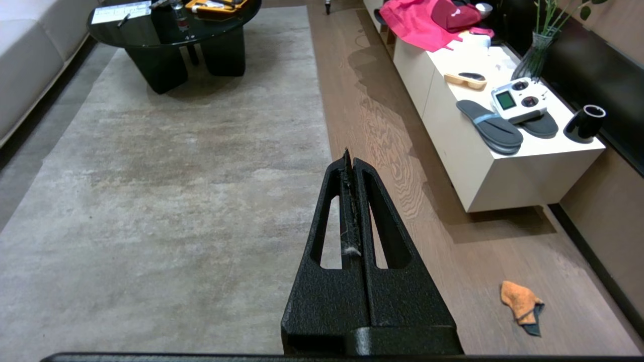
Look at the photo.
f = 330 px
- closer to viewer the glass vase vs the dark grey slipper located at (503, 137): the dark grey slipper
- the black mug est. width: 9 centimetres
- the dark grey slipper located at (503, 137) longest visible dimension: 27 centimetres
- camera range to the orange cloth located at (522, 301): 107 centimetres
